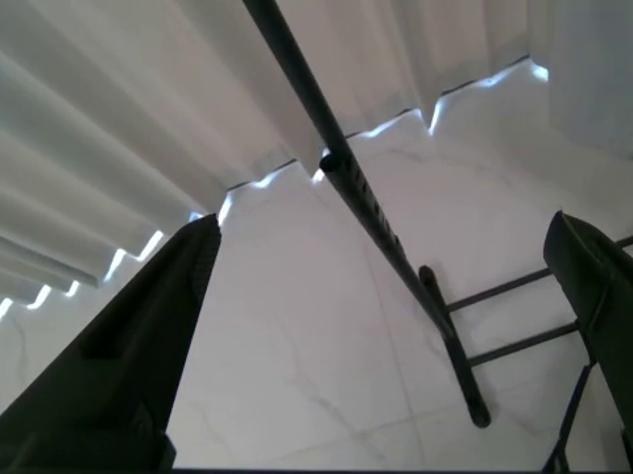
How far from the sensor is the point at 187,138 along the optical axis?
1.346m

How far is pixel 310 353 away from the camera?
3.910ft

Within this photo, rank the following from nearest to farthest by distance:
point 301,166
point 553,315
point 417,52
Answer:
point 553,315, point 417,52, point 301,166

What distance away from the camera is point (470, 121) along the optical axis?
52.10 inches

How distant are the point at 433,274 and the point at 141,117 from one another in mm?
912

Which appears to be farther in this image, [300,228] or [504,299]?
[300,228]

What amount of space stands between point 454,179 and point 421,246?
0.768 ft

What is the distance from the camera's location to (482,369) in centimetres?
99.1

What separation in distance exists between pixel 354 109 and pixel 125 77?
0.657 meters

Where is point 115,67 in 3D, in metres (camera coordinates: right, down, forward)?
(-0.496, -0.421, 1.106)

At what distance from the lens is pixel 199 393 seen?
50.23 inches

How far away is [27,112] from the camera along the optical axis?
112.3 centimetres

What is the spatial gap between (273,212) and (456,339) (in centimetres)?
74.2

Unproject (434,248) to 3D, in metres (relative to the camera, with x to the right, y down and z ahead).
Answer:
(0.328, 0.031, 1.178)

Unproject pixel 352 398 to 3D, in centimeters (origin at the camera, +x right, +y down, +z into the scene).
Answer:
(9.3, 40.9, 108.8)

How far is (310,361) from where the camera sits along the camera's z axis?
118.1 centimetres

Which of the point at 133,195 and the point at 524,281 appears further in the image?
the point at 133,195

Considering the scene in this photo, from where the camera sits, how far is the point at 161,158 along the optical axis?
1.338 meters

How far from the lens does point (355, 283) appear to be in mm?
1232

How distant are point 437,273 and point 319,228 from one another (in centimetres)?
40.7

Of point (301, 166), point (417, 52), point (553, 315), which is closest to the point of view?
point (553, 315)

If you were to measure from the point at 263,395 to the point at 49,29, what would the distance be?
102.0 cm
